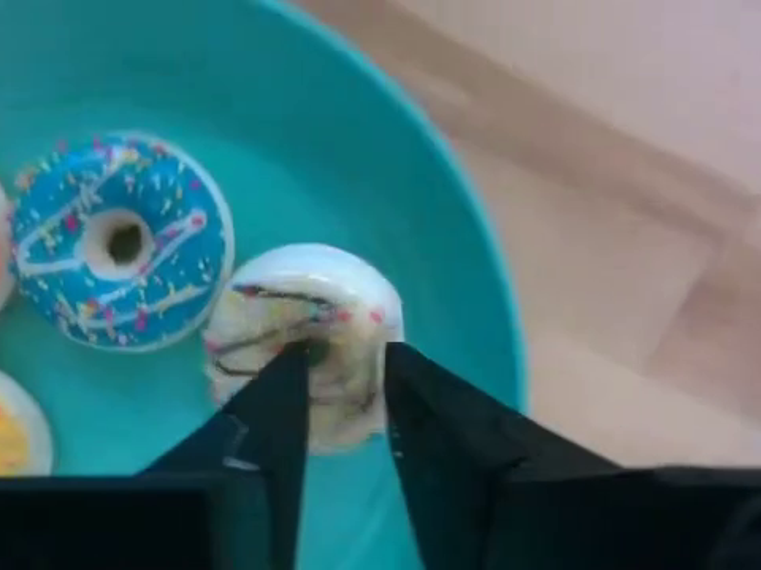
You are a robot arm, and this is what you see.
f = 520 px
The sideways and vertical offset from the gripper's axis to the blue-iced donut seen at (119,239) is 2.1 inches left and 0.9 inches up.
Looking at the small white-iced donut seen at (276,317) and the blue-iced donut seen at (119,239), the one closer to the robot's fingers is the small white-iced donut.
